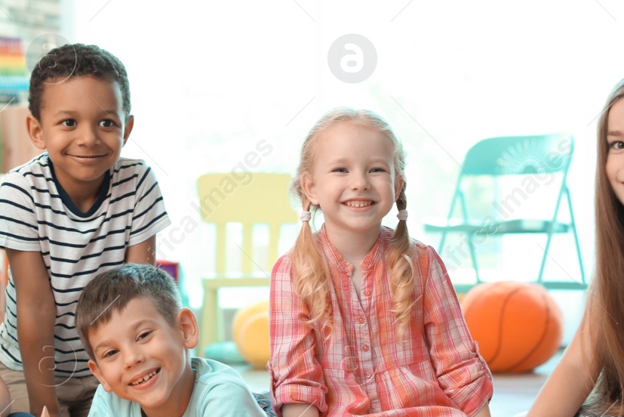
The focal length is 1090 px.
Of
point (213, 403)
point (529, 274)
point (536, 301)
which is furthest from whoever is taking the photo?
point (529, 274)

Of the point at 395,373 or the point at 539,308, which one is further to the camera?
the point at 539,308

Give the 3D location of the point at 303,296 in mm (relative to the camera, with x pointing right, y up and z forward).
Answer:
(-15, -152, 1903)

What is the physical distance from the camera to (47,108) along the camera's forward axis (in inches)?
81.9

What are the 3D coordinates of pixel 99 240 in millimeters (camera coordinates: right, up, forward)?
(-419, -64, 2139)

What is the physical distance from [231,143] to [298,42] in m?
0.56

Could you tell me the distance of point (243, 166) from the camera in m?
5.04

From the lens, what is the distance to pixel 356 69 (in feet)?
16.4

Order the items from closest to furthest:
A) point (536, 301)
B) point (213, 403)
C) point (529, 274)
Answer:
1. point (213, 403)
2. point (536, 301)
3. point (529, 274)

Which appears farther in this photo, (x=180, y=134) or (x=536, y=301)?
(x=180, y=134)

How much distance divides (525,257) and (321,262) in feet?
9.67

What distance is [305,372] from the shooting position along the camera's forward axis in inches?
73.4

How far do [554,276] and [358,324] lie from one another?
2897 millimetres

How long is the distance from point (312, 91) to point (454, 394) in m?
3.25

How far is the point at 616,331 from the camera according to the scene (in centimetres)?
183

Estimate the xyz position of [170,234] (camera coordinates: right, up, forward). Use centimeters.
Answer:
(-66, -12, 503)

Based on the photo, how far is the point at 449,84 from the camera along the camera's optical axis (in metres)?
4.86

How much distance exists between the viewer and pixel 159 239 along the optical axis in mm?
5013

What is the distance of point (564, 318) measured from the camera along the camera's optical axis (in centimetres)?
469

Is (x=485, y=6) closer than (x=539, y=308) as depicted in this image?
No

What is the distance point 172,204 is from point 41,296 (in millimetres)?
3124

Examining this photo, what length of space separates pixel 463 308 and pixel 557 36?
4.48 ft

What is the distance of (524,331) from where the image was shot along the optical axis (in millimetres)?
3939
